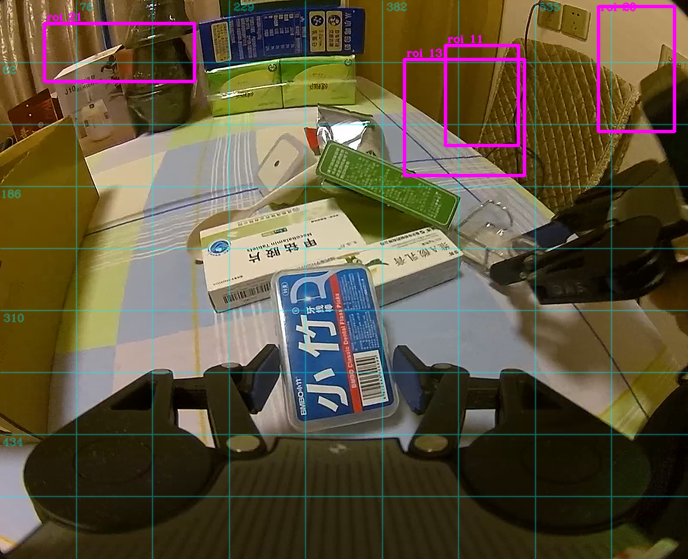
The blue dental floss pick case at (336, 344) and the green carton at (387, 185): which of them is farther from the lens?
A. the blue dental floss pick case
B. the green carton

B. the green carton

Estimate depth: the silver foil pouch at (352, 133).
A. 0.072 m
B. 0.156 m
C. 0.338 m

C. 0.338 m

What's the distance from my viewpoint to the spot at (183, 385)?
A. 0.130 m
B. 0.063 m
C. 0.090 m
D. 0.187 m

C. 0.090 m

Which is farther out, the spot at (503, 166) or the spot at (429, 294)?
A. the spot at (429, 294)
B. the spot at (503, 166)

B. the spot at (503, 166)

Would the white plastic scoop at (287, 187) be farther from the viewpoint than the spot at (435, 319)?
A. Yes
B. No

A. Yes

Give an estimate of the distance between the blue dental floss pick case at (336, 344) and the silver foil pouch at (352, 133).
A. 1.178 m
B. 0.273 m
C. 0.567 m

B. 0.273 m

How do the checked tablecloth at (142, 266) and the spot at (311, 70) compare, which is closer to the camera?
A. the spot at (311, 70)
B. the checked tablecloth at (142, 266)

B. the checked tablecloth at (142, 266)

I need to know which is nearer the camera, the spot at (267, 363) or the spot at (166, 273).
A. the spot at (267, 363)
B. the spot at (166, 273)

A. the spot at (267, 363)

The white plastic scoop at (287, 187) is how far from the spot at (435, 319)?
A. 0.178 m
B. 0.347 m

A. 0.178 m

